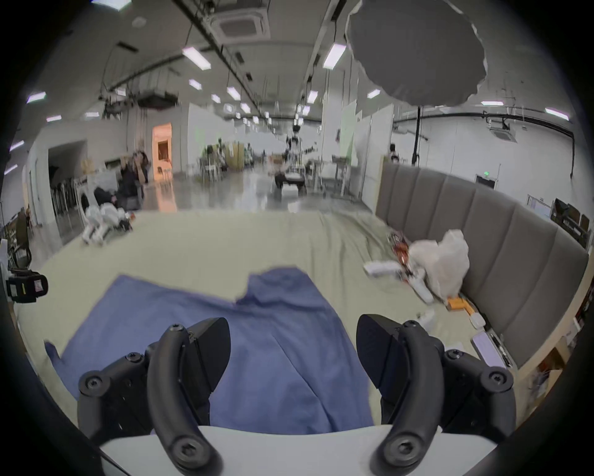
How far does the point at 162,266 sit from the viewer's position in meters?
0.459

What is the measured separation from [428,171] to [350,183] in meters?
3.602

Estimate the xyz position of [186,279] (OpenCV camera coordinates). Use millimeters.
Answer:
(-315, 115, 427)

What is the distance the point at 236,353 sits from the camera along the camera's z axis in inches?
10.56

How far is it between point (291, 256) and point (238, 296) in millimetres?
233

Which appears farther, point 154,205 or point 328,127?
point 328,127

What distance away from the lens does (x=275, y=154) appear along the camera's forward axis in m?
6.091

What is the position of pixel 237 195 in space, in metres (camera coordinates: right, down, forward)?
(-1.231, -0.889, 3.433)

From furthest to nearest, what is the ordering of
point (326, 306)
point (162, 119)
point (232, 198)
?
point (162, 119), point (232, 198), point (326, 306)

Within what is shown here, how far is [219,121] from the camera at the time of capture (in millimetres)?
5512

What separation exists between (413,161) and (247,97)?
23.511 feet

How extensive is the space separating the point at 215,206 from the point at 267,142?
4392mm

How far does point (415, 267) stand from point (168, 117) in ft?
26.311

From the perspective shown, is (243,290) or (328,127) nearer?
(243,290)

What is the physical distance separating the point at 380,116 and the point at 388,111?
0.338 m

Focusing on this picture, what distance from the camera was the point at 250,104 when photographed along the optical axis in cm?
553.3

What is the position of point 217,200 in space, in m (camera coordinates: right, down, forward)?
(-1.552, -0.736, 3.126)

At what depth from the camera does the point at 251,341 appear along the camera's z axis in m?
0.295

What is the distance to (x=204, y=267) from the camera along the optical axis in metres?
0.484

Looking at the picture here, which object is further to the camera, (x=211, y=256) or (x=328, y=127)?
(x=328, y=127)

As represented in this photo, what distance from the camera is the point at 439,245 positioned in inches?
17.11

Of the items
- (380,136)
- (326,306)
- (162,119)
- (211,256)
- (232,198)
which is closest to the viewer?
(326,306)

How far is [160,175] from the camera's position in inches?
202.75
